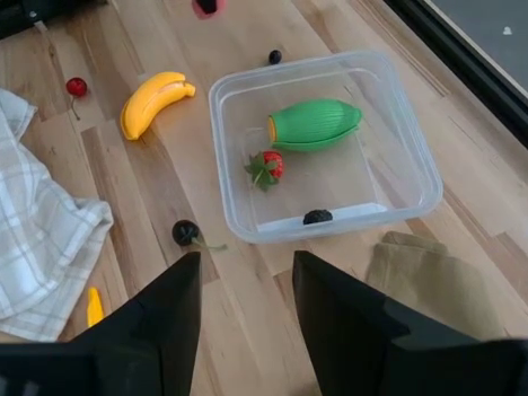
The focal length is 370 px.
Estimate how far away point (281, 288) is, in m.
0.33
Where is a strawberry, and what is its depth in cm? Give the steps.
Pixel: (266, 167)
Opposite edges: (258, 153), (275, 184)
Size in pixels = sqrt((275 - 258)^2 + (184 - 153)^2) = 35 px
Physical size ≈ 3.3 cm
Depth = focal length * physical size / size in pixels = 370 * 3.3 / 35 = 34.9 cm
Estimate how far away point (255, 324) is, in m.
0.32
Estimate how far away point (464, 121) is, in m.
0.37
